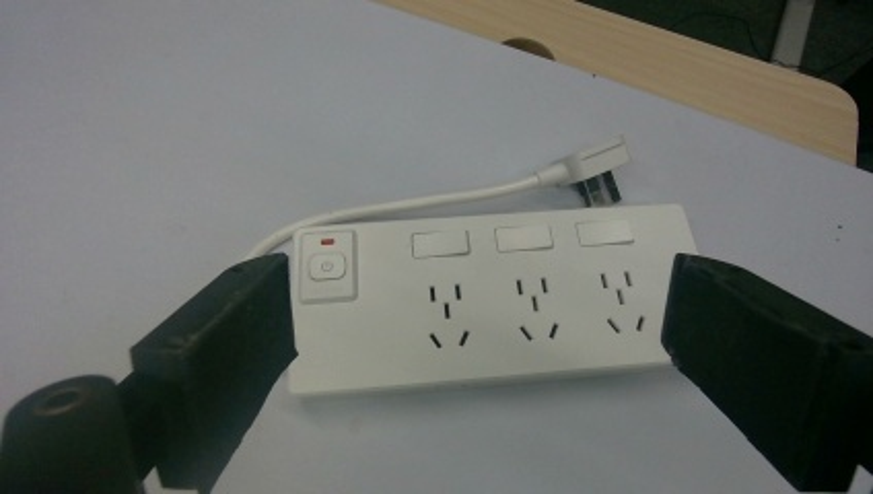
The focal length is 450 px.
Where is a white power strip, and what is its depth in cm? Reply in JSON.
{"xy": [484, 299], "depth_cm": 22.1}
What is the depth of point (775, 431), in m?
0.07
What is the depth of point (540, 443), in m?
0.22
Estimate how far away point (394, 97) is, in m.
0.30
